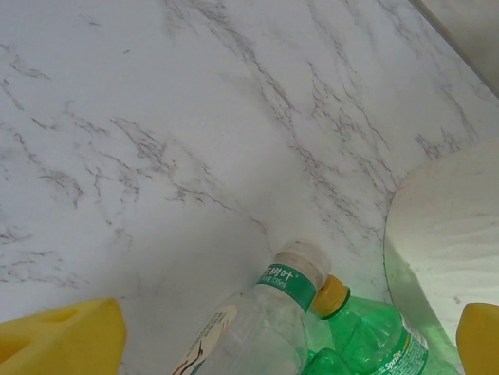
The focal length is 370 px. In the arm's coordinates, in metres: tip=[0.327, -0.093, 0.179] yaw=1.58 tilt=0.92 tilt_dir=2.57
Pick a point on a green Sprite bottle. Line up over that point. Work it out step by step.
Green Sprite bottle: at (398, 358)
Where the gripper would land: (135, 297)
Offset right in the picture ≈ 0.173 m
Offset up in the picture ≈ -0.043 m
Picture right, in the arm's axes = (cos(yaw), sin(yaw)) = (cos(1.58), sin(1.58)) = (-0.009, 1.000)
Picture up, in the arm's axes = (-sin(yaw), cos(yaw)) = (-1.000, -0.009)
Move = offset right × picture right + offset up × picture up = 0.173 × (-0.009, 1.000) + (-0.043) × (-1.000, -0.009) = (0.041, 0.173) m
Goal = tip + move = (0.327, -0.093) + (0.041, 0.173) = (0.368, 0.080) m
Length of the move = √(0.041² + 0.173²) = 0.178 m
Already lined up (within 0.02 m)? 0.178 ≥ 0.02, so no
